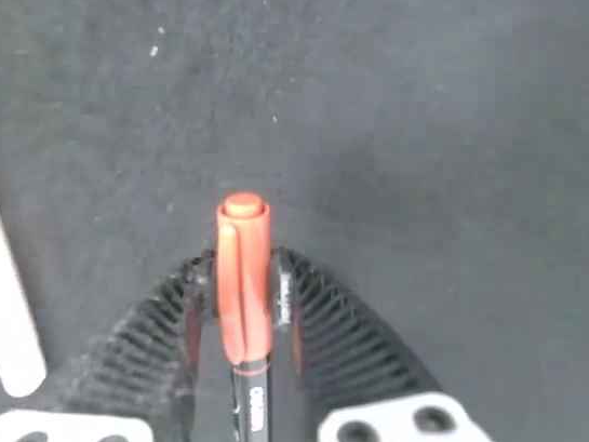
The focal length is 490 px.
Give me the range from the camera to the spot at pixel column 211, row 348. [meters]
0.182
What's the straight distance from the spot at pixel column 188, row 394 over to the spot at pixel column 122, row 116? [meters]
0.096
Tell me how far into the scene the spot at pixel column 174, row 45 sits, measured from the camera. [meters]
0.148
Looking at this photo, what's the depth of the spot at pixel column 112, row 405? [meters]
0.081
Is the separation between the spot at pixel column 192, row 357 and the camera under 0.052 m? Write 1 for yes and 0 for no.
0
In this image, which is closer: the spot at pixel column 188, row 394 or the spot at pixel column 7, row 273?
spot at pixel column 188, row 394
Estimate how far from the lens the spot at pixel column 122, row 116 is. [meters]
0.153
